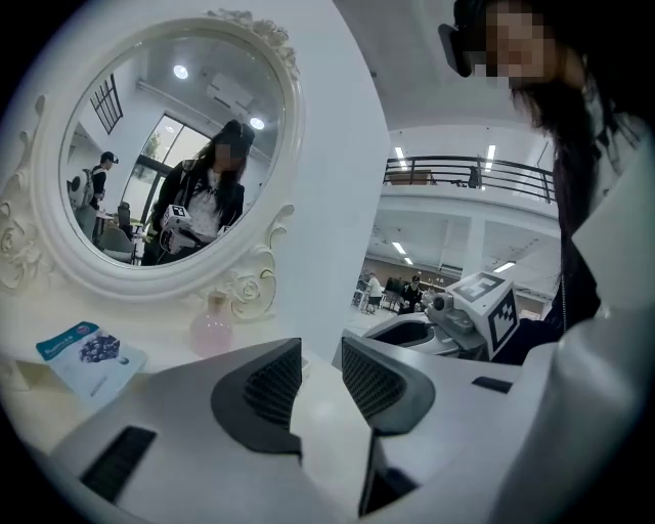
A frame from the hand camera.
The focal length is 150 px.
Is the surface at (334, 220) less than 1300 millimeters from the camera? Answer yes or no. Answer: Yes
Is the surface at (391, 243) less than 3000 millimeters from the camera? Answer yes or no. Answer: No
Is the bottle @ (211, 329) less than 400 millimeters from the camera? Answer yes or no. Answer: Yes
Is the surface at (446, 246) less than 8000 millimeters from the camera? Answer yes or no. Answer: Yes
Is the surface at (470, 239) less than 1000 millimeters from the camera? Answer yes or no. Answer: No
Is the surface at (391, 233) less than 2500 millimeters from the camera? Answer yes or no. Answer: No
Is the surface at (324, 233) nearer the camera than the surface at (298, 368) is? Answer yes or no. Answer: No
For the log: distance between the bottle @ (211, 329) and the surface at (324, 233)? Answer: 433 millimeters
